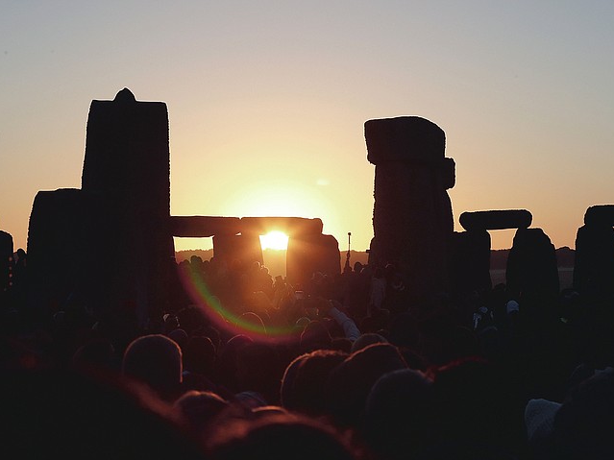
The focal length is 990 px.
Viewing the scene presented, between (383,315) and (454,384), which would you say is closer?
(454,384)

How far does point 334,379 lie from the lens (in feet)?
11.8

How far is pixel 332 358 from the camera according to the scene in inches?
156

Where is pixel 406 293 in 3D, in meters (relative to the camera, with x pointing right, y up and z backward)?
(1.49, -0.95, -14.88)

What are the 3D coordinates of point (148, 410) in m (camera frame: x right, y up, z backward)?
(-0.27, -0.31, -1.71)

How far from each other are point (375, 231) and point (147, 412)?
1847cm

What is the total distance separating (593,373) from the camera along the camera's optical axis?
5.45m

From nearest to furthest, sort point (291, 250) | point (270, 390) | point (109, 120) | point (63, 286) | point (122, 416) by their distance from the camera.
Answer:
point (122, 416) → point (270, 390) → point (63, 286) → point (109, 120) → point (291, 250)

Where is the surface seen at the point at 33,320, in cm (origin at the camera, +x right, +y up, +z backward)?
(-213, -70, -768)

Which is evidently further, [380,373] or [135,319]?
[135,319]

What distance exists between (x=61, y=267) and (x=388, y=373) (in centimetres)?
1051

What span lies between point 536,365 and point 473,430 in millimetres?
3014

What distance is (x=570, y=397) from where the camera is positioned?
3302mm

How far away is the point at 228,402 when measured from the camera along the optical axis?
3207mm

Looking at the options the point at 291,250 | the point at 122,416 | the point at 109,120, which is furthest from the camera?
the point at 291,250

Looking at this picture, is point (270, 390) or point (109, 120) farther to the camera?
point (109, 120)

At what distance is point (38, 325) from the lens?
24.3ft

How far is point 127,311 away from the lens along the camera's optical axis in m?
8.50

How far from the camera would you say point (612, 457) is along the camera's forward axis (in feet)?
10.0

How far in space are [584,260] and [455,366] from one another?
1976 centimetres

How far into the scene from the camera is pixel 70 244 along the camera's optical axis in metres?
13.2

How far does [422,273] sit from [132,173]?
6.01 meters

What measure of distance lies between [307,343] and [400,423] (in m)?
2.75
